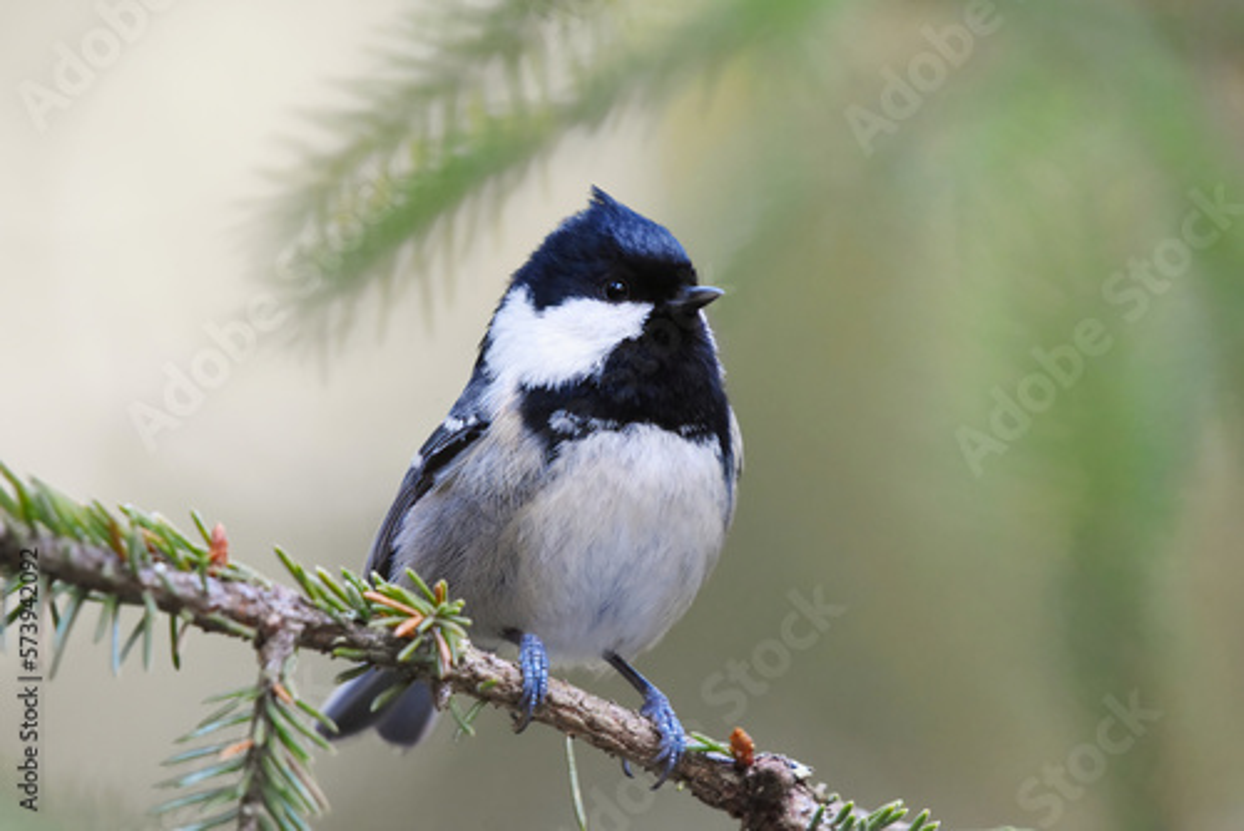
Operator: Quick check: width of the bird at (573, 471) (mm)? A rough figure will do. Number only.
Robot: 48
